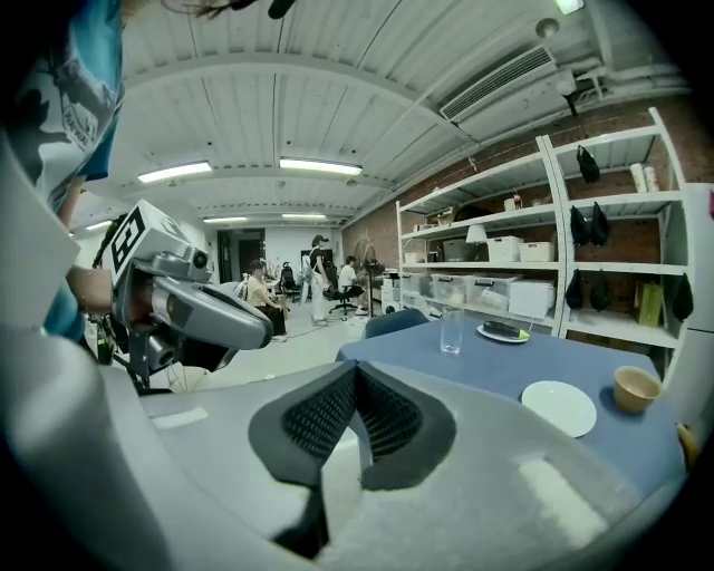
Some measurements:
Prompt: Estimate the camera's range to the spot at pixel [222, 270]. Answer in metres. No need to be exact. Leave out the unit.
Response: 4.69

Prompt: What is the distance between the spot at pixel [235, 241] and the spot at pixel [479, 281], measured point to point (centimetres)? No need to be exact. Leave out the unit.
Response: 627

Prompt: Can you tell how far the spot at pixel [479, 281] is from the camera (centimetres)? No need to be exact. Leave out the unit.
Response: 128

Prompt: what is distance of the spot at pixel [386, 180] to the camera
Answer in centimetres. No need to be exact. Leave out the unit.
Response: 331

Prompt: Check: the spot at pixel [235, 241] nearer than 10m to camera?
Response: Yes.

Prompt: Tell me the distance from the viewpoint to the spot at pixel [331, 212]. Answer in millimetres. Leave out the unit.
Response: 4901

